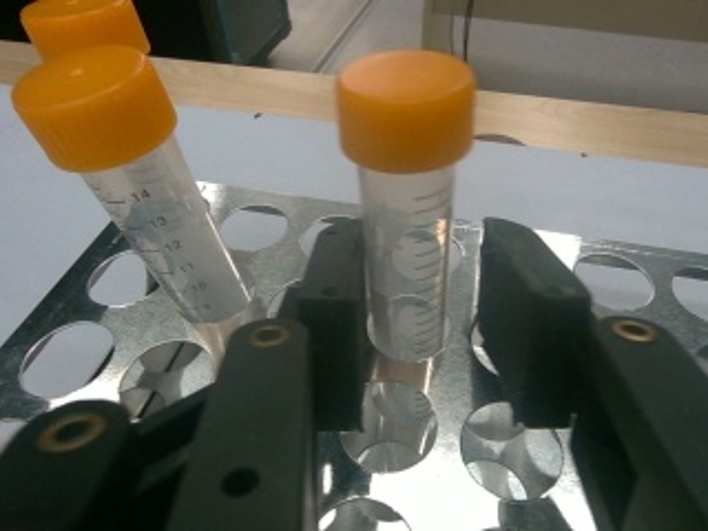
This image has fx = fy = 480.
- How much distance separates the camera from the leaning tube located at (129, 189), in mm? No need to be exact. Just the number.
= 83
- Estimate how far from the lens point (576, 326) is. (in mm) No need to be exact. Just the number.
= 71
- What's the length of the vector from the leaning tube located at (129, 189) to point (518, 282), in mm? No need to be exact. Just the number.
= 66
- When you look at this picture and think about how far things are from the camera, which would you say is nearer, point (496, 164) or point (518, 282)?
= point (518, 282)
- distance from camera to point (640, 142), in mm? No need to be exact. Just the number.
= 313
